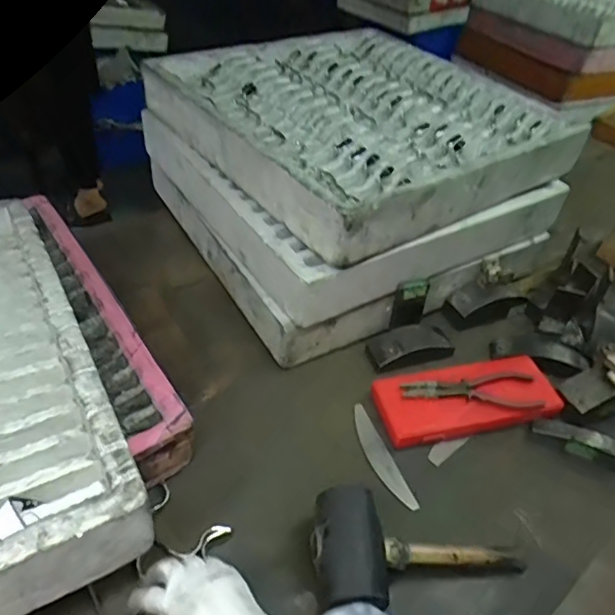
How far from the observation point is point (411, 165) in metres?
0.713

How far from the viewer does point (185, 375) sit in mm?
784

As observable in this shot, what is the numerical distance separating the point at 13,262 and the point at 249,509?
43.5 cm

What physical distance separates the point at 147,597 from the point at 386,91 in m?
0.799

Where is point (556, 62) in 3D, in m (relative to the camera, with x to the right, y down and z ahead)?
(0.887, -0.874, 1.914)

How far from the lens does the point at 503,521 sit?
640 millimetres

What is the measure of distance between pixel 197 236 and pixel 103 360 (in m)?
0.321

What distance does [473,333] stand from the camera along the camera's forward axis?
865 millimetres

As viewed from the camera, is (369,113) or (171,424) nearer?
(171,424)

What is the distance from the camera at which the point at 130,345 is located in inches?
26.56

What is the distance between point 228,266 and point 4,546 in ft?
1.689

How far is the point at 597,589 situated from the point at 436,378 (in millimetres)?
305

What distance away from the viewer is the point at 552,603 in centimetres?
57.9

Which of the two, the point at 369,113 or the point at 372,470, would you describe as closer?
the point at 372,470

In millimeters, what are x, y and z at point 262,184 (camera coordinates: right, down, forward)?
(-61, -168, 731)

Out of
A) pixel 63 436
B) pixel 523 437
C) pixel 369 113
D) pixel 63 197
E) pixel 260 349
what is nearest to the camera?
pixel 63 436

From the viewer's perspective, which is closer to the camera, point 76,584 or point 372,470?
point 76,584

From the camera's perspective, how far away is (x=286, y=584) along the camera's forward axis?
0.565m

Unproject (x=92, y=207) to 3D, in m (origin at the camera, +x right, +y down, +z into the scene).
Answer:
(-0.938, -0.436, 2.344)

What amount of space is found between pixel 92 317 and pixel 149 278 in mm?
238

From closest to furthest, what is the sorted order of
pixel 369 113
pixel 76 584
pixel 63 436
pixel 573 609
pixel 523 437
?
pixel 76 584, pixel 63 436, pixel 573 609, pixel 523 437, pixel 369 113

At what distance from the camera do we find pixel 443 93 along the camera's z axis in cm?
95.3

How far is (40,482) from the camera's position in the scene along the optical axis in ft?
1.525
